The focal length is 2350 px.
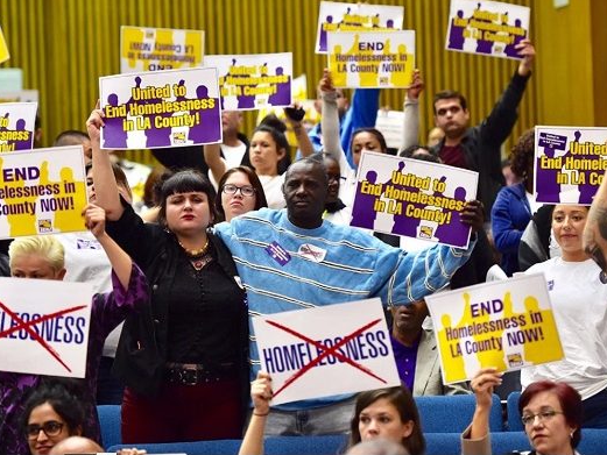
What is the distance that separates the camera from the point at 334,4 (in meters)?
13.7

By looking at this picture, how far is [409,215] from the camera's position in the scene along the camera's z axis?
8766 mm

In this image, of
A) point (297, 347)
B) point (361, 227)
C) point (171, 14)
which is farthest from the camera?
point (171, 14)

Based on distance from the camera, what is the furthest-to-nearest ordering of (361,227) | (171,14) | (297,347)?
(171,14) > (361,227) > (297,347)

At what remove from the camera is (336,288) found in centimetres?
829

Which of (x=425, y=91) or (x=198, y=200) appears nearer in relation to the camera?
(x=198, y=200)

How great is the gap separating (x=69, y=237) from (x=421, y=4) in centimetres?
1058

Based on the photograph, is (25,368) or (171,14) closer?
(25,368)

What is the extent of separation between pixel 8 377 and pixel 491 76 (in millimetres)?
13006

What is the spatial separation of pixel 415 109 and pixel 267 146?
40.3 inches

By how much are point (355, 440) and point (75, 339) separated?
0.96m

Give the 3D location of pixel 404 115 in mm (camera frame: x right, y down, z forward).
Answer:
(553, -611, 12838)

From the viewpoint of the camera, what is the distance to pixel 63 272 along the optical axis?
26.3 ft

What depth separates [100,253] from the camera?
32.7ft

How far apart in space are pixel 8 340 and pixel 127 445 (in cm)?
68

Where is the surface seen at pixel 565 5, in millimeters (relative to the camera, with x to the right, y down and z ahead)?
(2088, -1772, 18726)

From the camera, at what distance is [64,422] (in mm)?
7186

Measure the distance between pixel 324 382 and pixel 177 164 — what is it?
3.64m

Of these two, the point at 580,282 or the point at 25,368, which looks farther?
the point at 580,282

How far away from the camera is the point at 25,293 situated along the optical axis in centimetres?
759

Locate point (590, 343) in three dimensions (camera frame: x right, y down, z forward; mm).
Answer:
(1090, 443, 8943)

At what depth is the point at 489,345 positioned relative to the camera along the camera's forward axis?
24.8 feet

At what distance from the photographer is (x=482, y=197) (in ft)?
41.4
